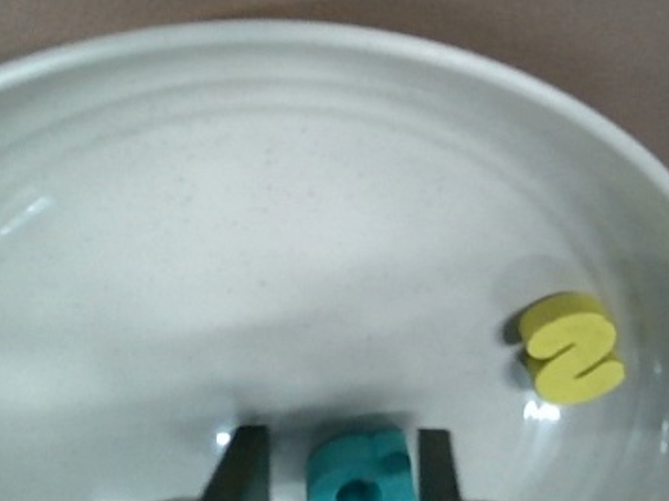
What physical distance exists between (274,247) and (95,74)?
47 millimetres

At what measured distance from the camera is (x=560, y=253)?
14.8cm

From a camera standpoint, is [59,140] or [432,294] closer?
[59,140]

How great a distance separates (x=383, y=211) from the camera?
0.464 feet

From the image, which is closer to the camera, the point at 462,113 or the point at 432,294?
the point at 462,113

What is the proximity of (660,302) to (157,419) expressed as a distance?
110mm

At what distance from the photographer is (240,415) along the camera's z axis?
0.164 meters

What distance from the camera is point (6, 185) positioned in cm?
12.9

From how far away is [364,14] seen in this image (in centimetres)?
12.6

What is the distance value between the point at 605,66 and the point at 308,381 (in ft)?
0.294

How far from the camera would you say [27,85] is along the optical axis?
11.3cm

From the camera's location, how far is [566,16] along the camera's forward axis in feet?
0.420

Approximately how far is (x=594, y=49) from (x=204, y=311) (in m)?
0.092

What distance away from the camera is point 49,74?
0.347 ft

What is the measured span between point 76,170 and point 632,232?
0.104 meters

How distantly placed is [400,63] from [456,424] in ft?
0.301

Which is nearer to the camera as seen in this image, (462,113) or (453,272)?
(462,113)

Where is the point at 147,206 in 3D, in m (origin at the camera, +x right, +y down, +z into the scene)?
(-0.034, -0.008, 0.137)

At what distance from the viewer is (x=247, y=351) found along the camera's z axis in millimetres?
156

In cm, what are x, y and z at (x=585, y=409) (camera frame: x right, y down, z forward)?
(5.9, 3.7, 16.8)

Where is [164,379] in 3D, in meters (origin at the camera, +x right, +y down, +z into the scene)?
(-0.035, 0.027, 0.157)
